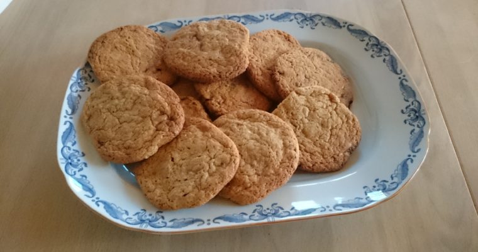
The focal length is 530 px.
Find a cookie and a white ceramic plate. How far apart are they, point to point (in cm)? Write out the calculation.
Cookie: pixel (188, 167), depth ≈ 46.9 cm
White ceramic plate: pixel (304, 191), depth ≈ 48.0 cm
Offset in the image plane ≈ 10.5 cm
Depth offset = 48.0 − 46.9 = 1.1 cm
Distance = √(offset in the image plane² + depth offset²) = √(10.5² + 1.1²) = 10.6 cm
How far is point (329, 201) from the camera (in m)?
0.47
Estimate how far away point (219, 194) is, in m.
0.47
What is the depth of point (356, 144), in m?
0.52
